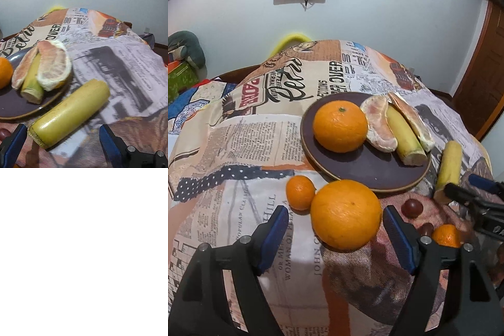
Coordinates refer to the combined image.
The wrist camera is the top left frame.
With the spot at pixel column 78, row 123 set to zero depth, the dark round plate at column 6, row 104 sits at 36 mm.
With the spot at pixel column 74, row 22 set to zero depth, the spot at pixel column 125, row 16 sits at 772 mm.
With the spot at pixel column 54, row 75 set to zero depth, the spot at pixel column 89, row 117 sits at -24 mm.
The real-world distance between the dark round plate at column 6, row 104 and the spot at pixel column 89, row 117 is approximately 140 mm.
